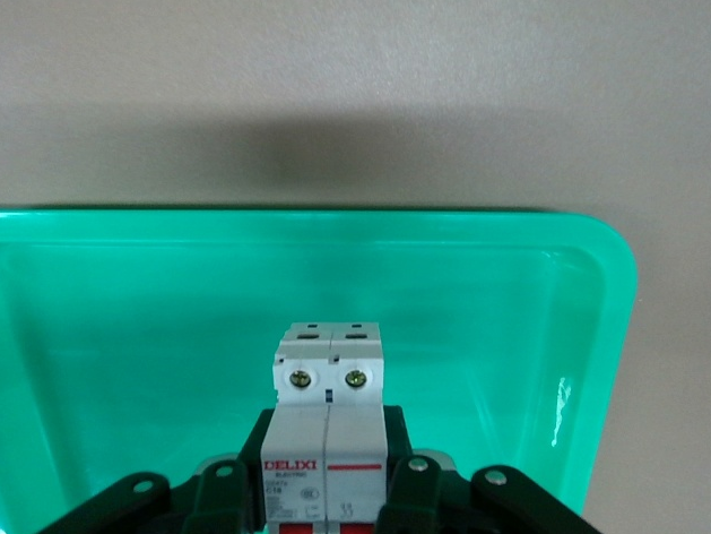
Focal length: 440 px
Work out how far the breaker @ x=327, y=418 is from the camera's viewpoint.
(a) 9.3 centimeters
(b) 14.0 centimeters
(b) 14.0 centimeters
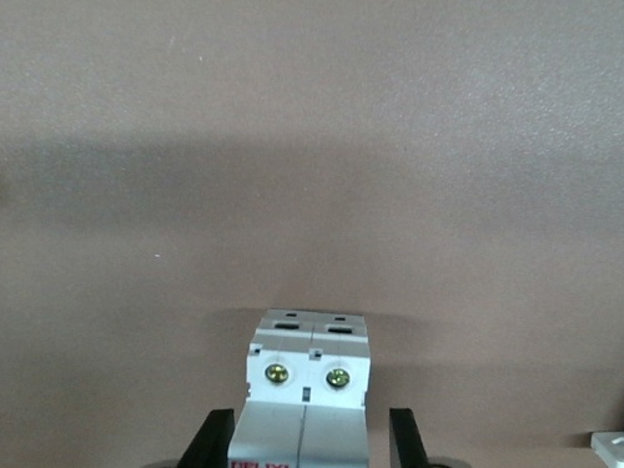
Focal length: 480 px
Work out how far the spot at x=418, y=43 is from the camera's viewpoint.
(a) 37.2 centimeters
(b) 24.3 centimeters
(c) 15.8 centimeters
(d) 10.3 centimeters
(c) 15.8 centimeters
